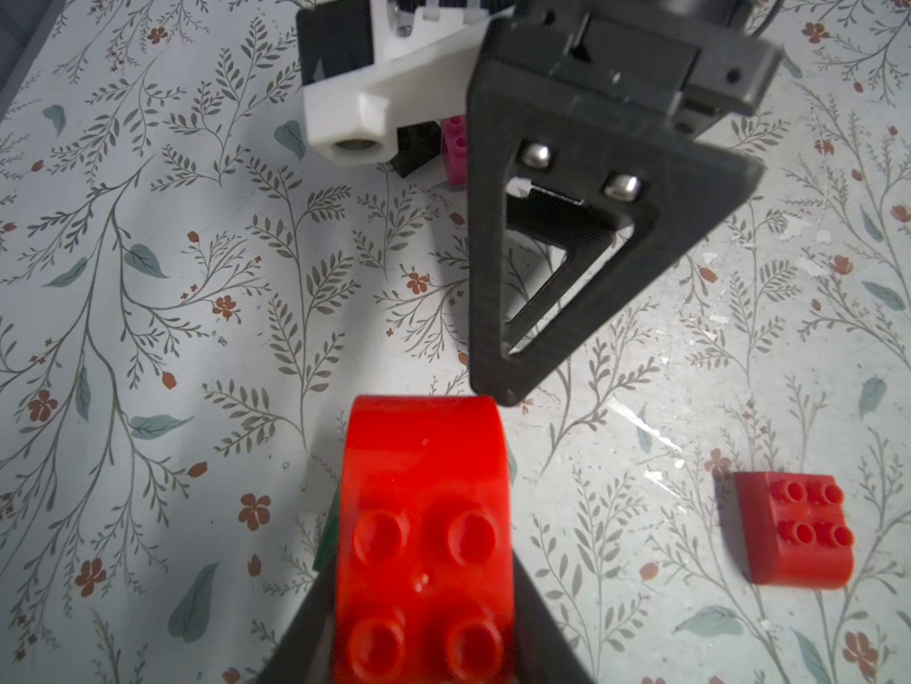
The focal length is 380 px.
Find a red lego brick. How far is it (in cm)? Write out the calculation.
Pixel: (425, 585)
Opposite edges: (339, 540), (511, 540)
Size in the image = 511 - 339 = 172 px
Physical size: about 3.2 cm
Distance from the camera = focal length * physical size / size in the image = 380 * 3.2 / 172 = 7.1 cm
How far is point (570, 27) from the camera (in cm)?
9.0
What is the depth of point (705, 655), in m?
0.173
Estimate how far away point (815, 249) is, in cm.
23.0
